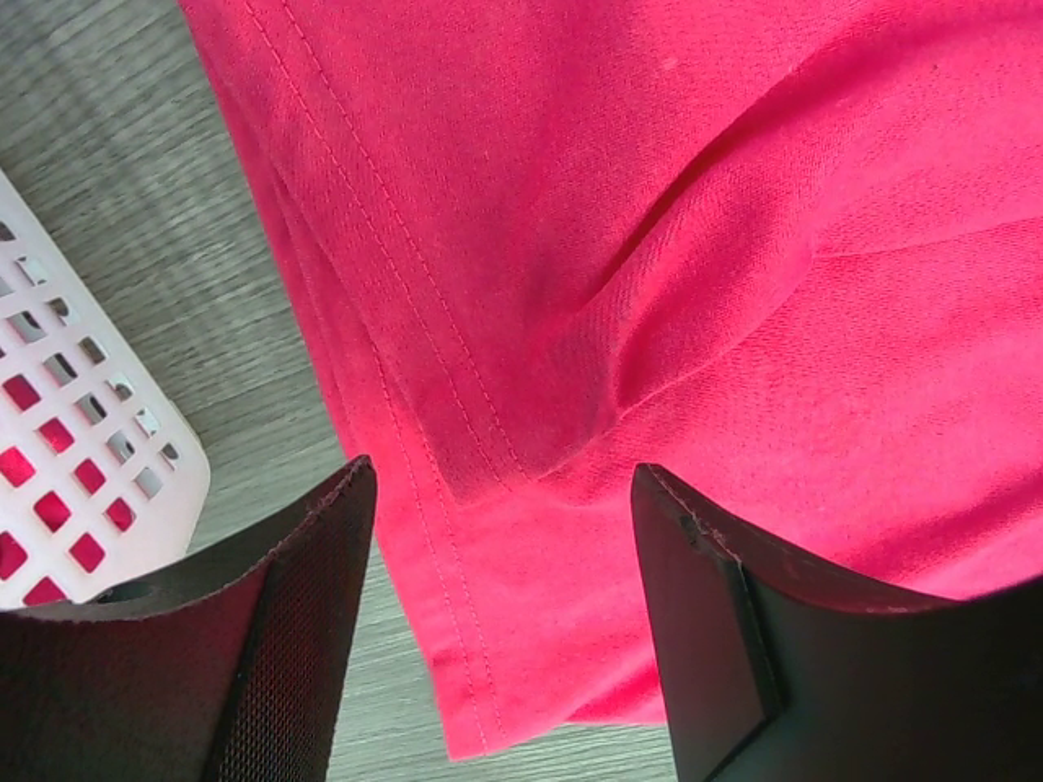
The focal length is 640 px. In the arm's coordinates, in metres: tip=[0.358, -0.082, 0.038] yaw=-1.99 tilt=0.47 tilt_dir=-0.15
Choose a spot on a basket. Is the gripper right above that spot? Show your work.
Basket: pixel (103, 465)
Where the gripper would land: (512, 457)
Error right in the image ≈ -0.086 m
Error up in the image ≈ 0.008 m
Image right, in the arm's axes = (cos(yaw), sin(yaw)) = (cos(-1.99), sin(-1.99)) = (-0.407, -0.913)
Image up, in the arm's axes = (-sin(yaw), cos(yaw)) = (0.913, -0.407)
Move = error right × image right + error up × image up = -0.086 × (-0.407, -0.913) + 0.008 × (0.913, -0.407) = (0.042, 0.075) m
Goal = tip + move = (0.358, -0.082) + (0.042, 0.075) = (0.400, -0.007) m
Distance to move = √(0.042² + 0.075²) = 0.086 m
Lined up (within 0.02 m)? 0.086 ≥ 0.02, so no
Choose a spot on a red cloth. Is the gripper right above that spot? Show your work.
Red cloth: pixel (719, 240)
Where the gripper would land: (512, 457)
Error right in the image ≈ 0.041 m
Error up in the image ≈ 0.055 m
Image right, in the arm's axes = (cos(yaw), sin(yaw)) = (cos(-1.99), sin(-1.99)) = (-0.407, -0.913)
Image up, in the arm's axes = (-sin(yaw), cos(yaw)) = (0.913, -0.407)
Move = error right × image right + error up × image up = 0.041 × (-0.407, -0.913) + 0.055 × (0.913, -0.407) = (0.034, -0.060) m
Goal = tip + move = (0.358, -0.082) + (0.034, -0.060) = (0.392, -0.142) m
Distance to move = √(0.034² + (-0.060)²) = 0.069 m
Lined up (within 0.02 m)? 0.069 ≥ 0.02, so no
